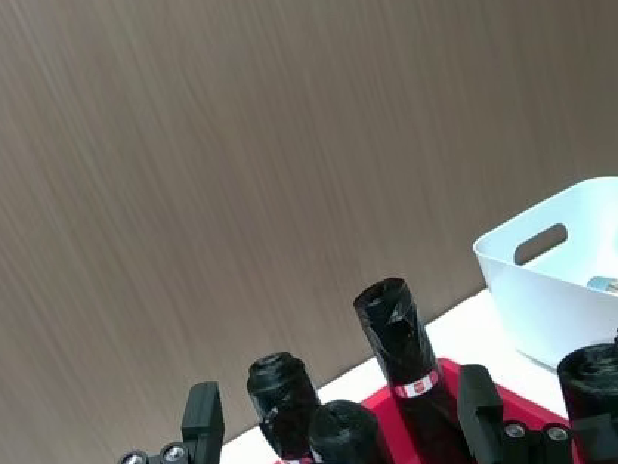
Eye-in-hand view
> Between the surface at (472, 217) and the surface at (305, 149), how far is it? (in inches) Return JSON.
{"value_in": 9.4}
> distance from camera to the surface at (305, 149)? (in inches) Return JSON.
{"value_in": 23.3}
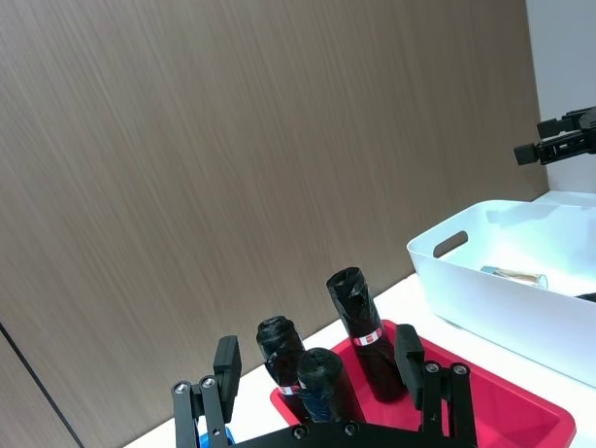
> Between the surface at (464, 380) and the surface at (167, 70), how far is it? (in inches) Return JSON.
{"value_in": 19.4}
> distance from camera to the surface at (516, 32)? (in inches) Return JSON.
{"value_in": 29.7}
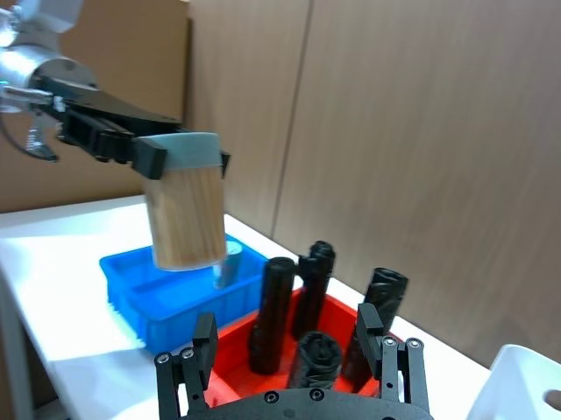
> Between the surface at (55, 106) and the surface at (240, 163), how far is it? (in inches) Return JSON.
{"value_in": 25.0}
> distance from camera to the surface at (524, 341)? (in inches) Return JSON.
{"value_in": 20.3}
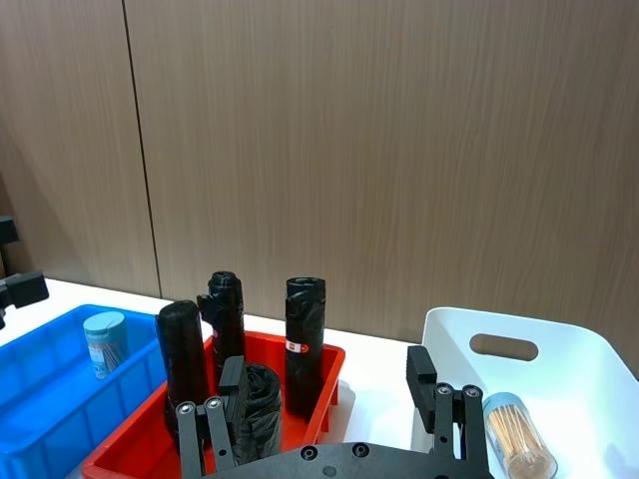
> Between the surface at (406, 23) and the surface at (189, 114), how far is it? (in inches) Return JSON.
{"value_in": 14.1}
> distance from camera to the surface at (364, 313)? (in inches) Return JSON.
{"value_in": 25.6}
